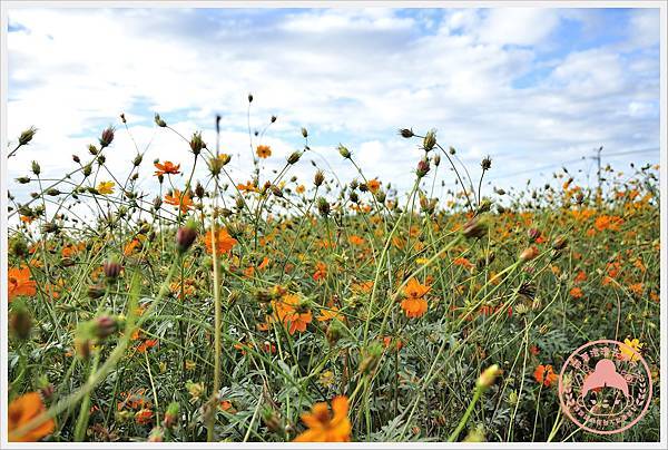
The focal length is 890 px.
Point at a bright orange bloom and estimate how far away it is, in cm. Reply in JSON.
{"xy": [326, 422], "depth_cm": 73.6}
